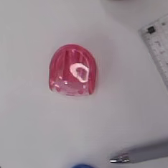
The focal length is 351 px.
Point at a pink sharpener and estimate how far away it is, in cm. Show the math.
Position in the image: (73, 71)
Edges: (72, 95), (74, 44)
Apparent span = sqrt((74 - 72)^2 + (95 - 44)^2) = 51 px
Actual span: about 4.0 cm
Depth = focal length * actual span / apparent span = 351 * 4.0 / 51 = 27.5 cm
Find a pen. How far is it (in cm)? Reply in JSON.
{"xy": [156, 150], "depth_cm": 27.8}
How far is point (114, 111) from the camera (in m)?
0.291
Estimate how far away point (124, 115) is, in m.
0.290
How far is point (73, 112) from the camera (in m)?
0.298
